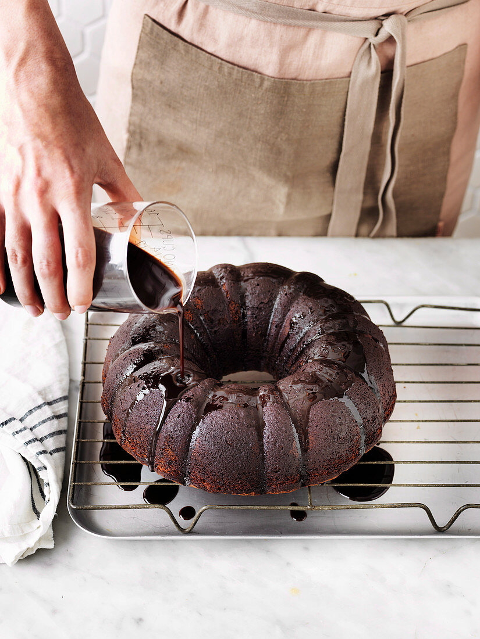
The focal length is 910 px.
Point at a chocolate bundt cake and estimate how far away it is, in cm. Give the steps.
Position in the image: (240, 414)
Endpoints: (102, 398), (391, 368)
Size in the image = √((391 − 102)² + (398 − 368)²) = 291 px
Physical size ≈ 24.5 cm
Distance = focal length × physical size / size in the image = 910 × 24.5 / 291 = 76.6 cm
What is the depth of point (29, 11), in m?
0.719
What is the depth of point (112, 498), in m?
0.769
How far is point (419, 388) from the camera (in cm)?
87.4
